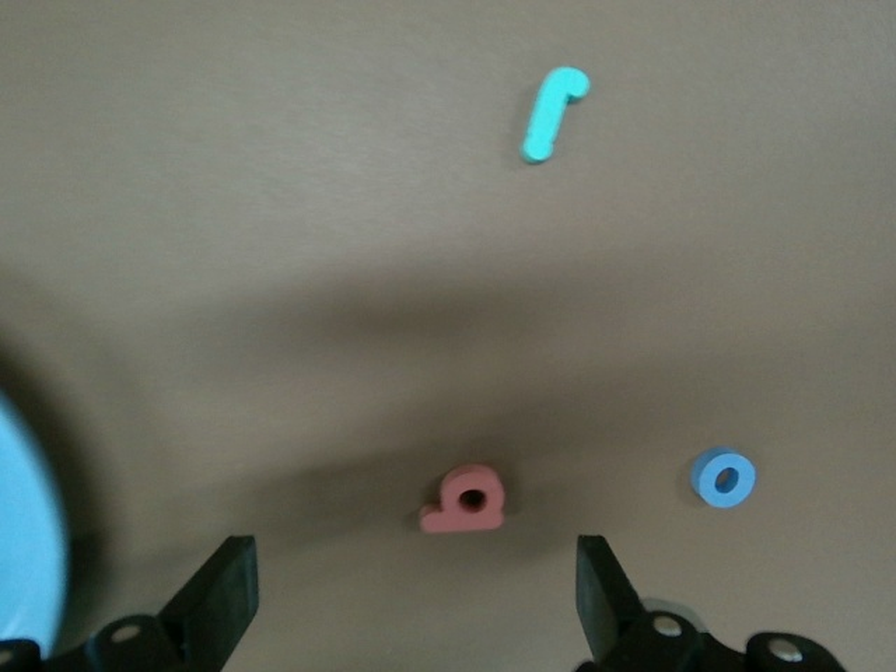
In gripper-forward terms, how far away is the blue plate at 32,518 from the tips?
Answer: Along where the gripper points, the separation between its tips and the blue plate at 32,518 is 2.0 centimetres.
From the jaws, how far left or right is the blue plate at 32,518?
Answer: The sideways correction needed to align the end effector with the blue plate at 32,518 is 13.3 centimetres to the left.
